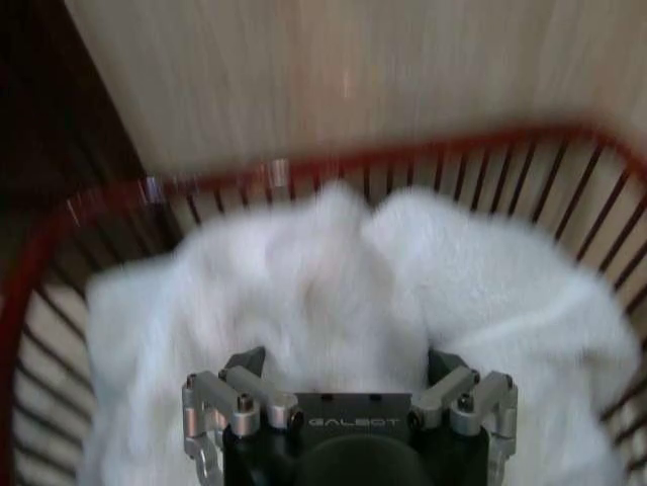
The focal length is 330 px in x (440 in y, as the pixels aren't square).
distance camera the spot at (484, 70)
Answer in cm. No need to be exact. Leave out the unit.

24

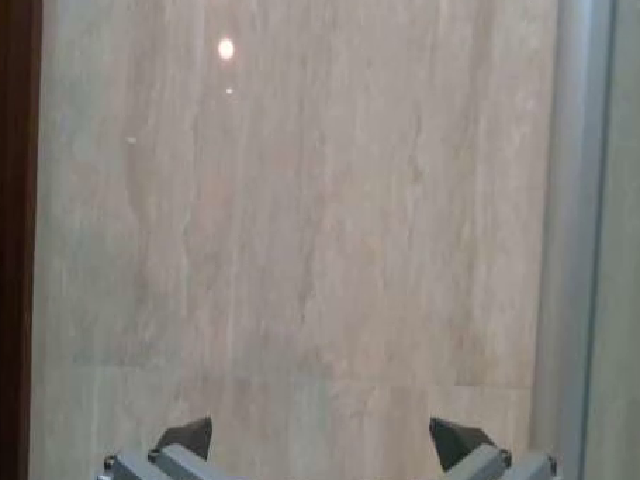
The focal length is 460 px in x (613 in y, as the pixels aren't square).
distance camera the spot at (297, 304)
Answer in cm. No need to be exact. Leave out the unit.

45

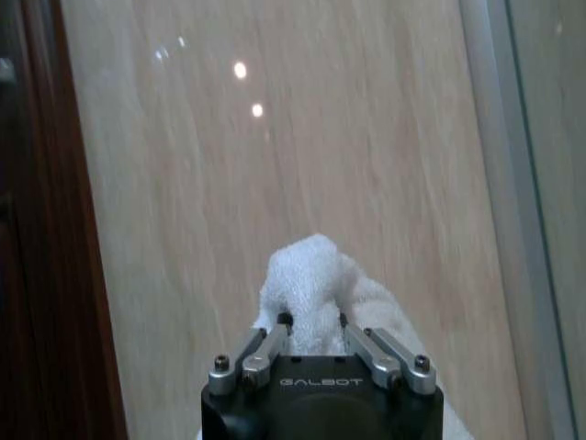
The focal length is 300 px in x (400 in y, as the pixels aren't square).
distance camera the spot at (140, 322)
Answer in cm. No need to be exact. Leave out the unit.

37

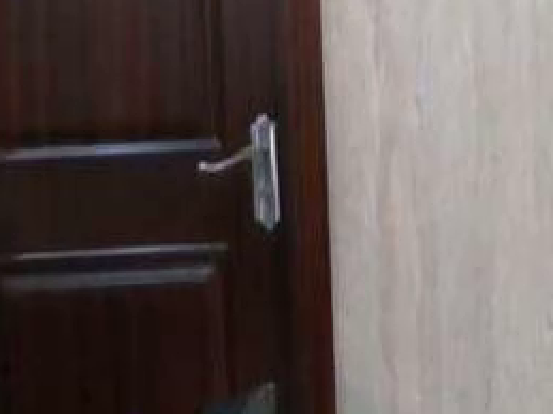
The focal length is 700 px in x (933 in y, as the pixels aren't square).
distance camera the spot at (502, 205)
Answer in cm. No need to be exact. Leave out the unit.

109

